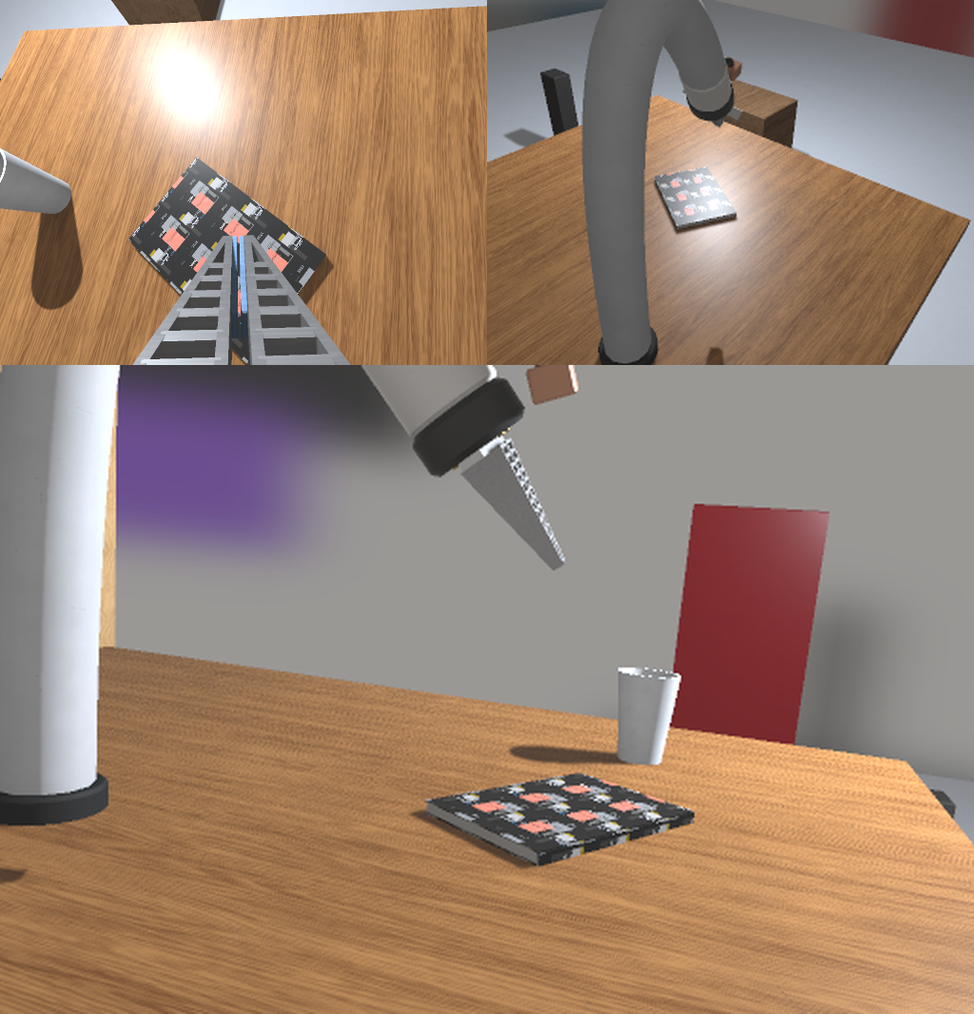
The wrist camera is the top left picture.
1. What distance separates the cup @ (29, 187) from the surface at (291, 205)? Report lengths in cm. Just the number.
32.1
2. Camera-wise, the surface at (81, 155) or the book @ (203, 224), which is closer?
book @ (203, 224)
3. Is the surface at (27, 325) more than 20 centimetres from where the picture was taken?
Yes
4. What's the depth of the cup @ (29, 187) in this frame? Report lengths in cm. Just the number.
34.2
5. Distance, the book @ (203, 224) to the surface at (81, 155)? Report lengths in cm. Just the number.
23.9
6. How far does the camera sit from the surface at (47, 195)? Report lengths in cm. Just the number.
36.8
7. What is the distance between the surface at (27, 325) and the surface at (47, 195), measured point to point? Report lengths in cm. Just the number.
16.9
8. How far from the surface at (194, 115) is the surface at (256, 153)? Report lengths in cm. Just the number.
11.4
